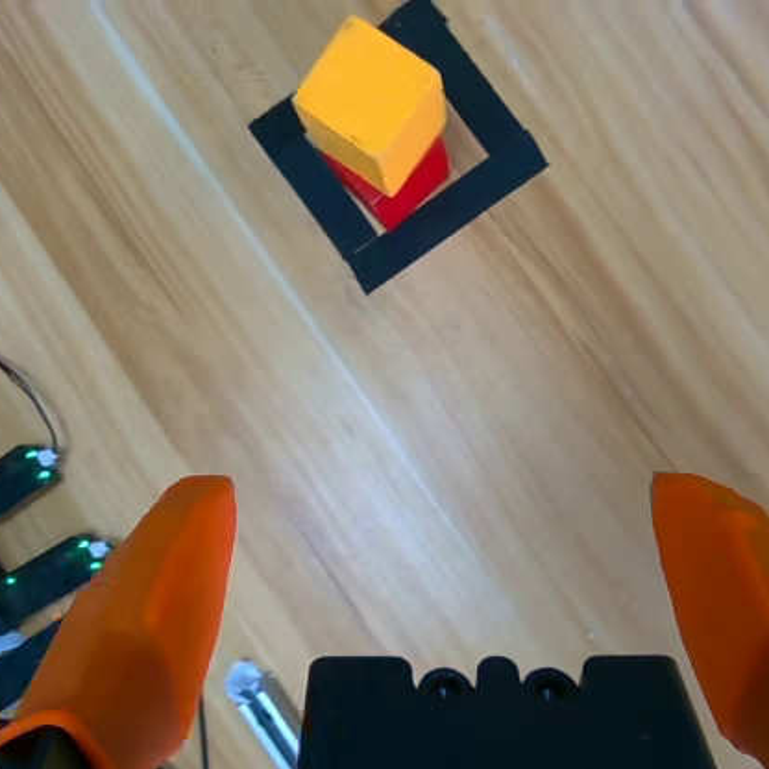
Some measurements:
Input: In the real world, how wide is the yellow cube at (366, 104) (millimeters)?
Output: 52 mm
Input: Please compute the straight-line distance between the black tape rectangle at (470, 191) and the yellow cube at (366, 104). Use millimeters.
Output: 87 mm
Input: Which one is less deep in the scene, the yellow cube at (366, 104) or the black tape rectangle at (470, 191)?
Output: The yellow cube
